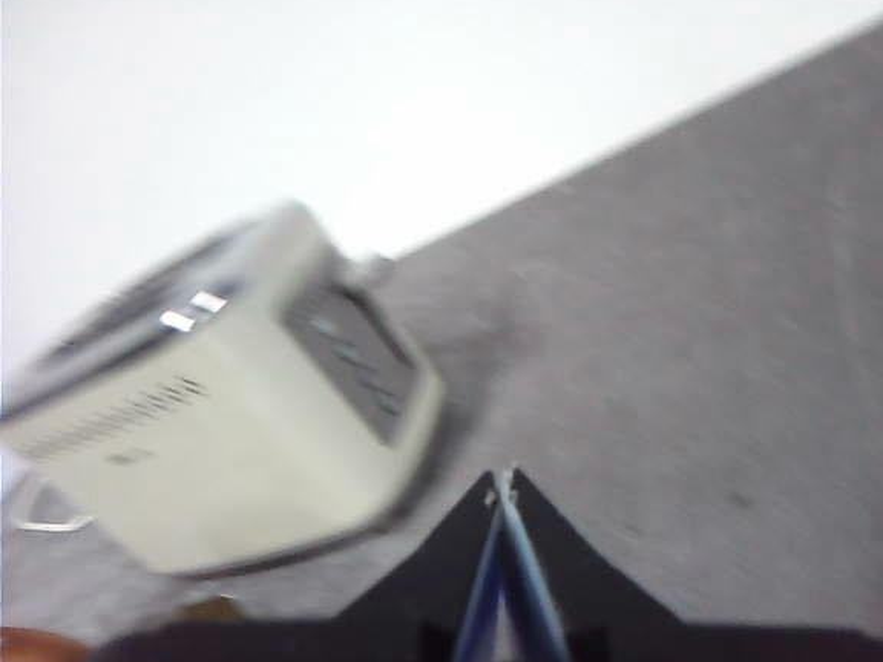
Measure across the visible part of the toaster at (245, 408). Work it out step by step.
True size ≈ 23.5 cm
Endpoints: (92, 518), (382, 312)
Size in the image = √((382 − 92)² + (518 − 312)²) = 356 px
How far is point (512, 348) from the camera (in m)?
0.53
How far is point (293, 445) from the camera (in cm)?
38.5
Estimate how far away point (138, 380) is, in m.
0.37
